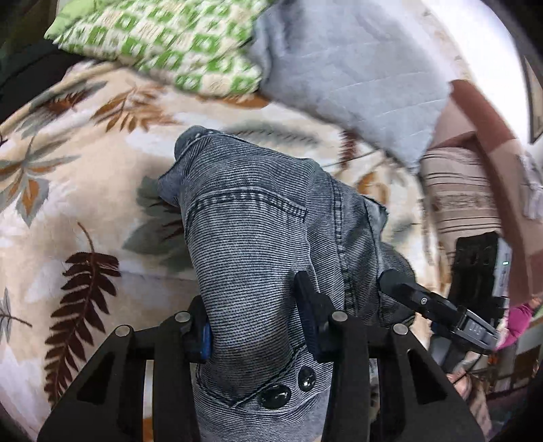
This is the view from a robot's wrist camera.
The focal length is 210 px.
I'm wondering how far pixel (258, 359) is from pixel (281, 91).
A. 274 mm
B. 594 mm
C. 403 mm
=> C. 403 mm
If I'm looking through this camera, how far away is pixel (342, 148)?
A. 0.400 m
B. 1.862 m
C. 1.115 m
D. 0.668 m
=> A. 0.400 m
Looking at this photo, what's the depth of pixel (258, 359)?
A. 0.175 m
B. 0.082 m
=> B. 0.082 m
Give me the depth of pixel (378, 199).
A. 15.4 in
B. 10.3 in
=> A. 15.4 in
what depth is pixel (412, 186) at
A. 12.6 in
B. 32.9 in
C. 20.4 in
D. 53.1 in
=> C. 20.4 in
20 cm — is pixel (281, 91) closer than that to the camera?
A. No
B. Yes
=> A. No
